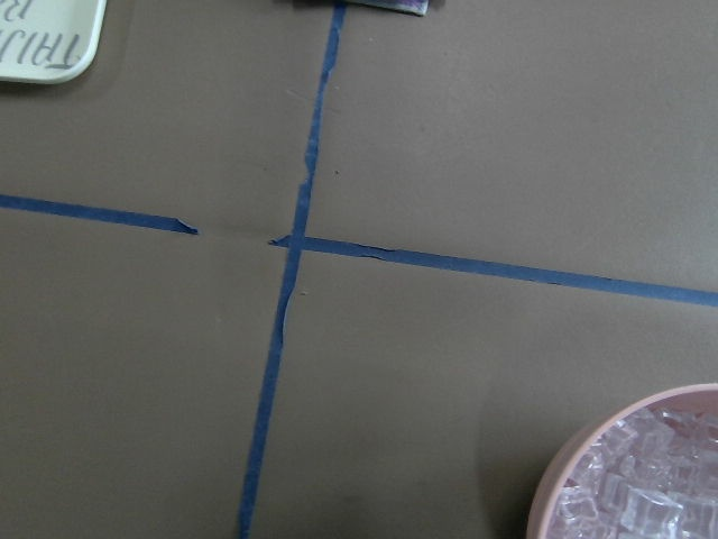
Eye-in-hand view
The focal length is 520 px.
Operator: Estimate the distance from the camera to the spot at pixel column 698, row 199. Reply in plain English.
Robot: The camera is 389 millimeters from the spot at pixel column 698, row 199.
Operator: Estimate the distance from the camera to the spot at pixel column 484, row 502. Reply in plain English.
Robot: The camera is 352 millimeters from the spot at pixel column 484, row 502.
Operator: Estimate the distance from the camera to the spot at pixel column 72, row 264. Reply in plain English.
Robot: The camera is 382 millimeters from the spot at pixel column 72, row 264.
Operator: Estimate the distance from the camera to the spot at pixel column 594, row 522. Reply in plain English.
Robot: The camera is 303 millimeters from the spot at pixel column 594, row 522.
